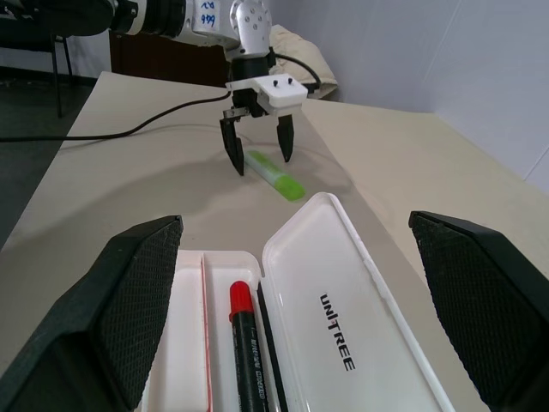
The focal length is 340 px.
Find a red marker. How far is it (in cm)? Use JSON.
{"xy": [250, 382], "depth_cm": 21.1}
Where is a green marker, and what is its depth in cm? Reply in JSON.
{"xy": [286, 186], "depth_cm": 41.9}
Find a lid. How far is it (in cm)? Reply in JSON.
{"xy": [349, 354], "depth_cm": 18.6}
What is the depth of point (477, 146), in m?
0.723
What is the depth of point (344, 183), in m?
0.469
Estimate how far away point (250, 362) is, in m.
0.221
